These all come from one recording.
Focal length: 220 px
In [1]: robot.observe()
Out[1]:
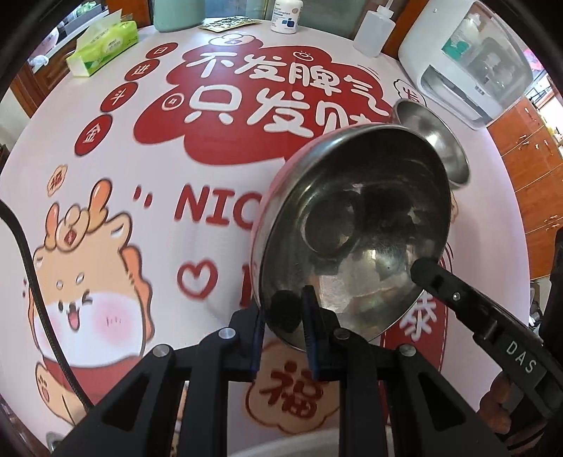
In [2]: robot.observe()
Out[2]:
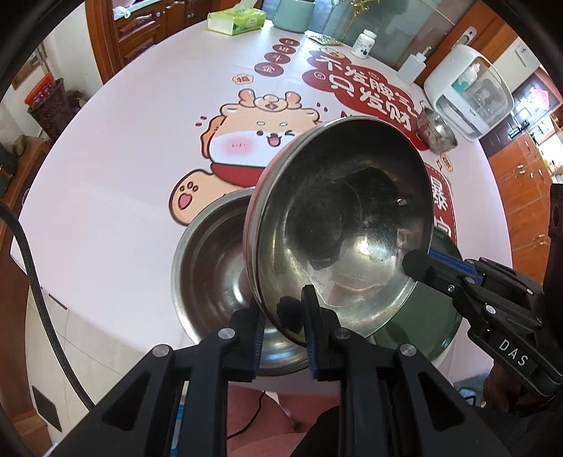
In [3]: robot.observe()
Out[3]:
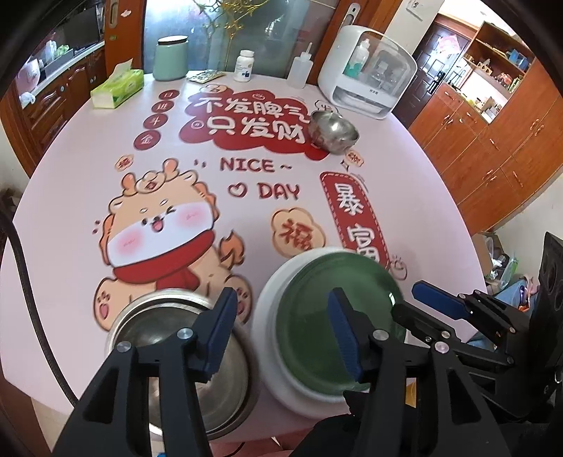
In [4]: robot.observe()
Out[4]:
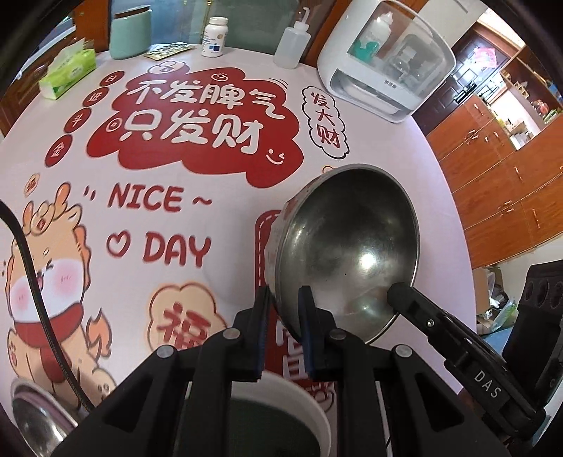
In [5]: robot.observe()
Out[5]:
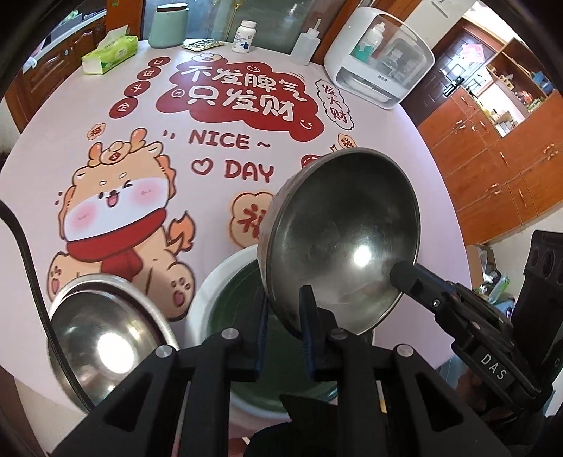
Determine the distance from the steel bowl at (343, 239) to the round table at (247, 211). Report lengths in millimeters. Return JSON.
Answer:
{"result_mm": 156}
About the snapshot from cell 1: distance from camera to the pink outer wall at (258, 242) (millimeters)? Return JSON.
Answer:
{"result_mm": 80}
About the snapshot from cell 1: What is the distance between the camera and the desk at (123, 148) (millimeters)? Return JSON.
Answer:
{"result_mm": 160}
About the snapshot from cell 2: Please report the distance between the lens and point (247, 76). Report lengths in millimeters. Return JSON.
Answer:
{"result_mm": 296}
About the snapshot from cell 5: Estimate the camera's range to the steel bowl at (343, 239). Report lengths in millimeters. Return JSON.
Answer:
{"result_mm": 141}
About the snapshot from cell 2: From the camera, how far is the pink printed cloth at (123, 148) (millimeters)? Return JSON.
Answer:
{"result_mm": 210}
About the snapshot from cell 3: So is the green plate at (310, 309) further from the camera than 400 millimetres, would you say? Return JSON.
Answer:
{"result": false}
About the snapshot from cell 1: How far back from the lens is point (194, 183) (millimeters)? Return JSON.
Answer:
{"result_mm": 163}
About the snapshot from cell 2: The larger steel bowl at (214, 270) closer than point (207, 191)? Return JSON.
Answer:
{"result": true}
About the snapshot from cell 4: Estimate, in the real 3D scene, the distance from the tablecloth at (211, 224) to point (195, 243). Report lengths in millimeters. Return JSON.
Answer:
{"result_mm": 26}
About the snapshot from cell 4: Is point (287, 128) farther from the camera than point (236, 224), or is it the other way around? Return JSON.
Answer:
{"result": "point (287, 128)"}
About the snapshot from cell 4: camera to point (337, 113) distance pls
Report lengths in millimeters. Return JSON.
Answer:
{"result_mm": 378}
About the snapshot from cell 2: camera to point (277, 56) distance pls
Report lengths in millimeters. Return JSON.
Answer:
{"result_mm": 341}
